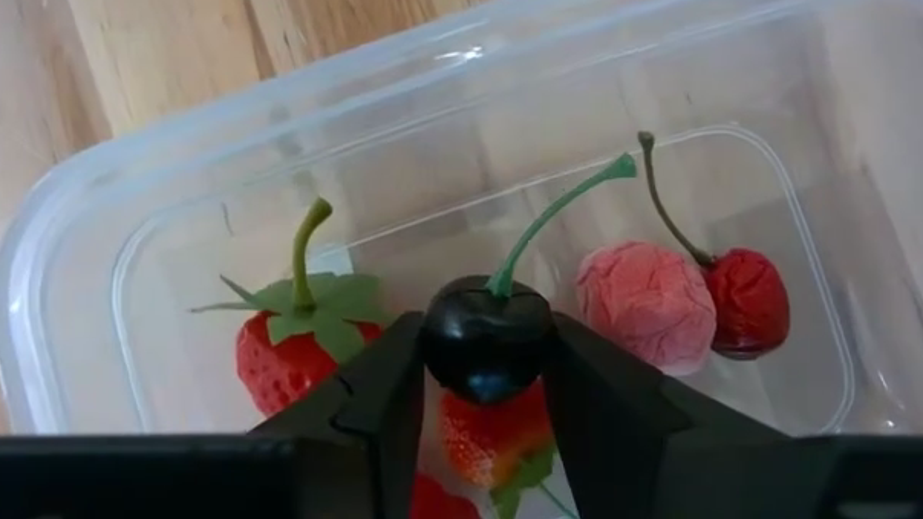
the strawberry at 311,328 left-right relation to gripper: left
